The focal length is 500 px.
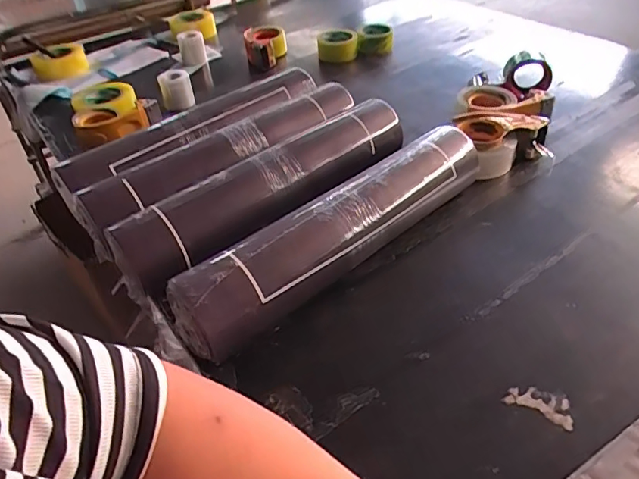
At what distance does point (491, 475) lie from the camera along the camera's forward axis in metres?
0.475

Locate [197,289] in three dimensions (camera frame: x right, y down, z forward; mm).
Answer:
(-132, 54, 548)

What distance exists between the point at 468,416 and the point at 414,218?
28.2cm

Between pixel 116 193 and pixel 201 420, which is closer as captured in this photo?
pixel 201 420

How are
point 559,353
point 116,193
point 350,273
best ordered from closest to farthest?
point 559,353 → point 350,273 → point 116,193

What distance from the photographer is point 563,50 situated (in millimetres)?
1188

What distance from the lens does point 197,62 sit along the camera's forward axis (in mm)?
1236

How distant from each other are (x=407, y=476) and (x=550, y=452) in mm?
139

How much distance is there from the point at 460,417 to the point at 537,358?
12.1cm

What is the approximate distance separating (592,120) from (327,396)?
751 mm

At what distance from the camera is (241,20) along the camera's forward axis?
5.630ft

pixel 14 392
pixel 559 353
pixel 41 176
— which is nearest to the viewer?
pixel 14 392

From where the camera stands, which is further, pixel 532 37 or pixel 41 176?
pixel 41 176

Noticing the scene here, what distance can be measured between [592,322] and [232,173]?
1.650 ft

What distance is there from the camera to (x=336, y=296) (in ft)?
2.129

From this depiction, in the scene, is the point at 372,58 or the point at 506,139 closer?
the point at 506,139

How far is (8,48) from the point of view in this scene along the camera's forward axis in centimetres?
137.3

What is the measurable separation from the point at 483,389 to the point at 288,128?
534 mm

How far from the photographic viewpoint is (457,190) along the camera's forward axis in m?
0.758

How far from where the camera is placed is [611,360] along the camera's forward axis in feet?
1.838

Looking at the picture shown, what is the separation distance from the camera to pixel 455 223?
0.740m

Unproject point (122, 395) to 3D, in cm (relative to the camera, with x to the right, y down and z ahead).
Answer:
(-11.8, 9.3, 30.2)

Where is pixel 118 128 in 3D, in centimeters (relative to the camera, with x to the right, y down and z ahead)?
(-38.2, -21.1, 95.6)
